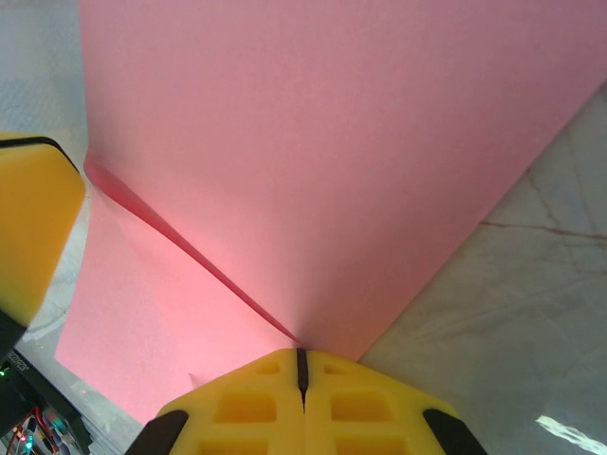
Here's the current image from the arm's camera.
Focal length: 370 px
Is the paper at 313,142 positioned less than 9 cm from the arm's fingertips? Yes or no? Yes.
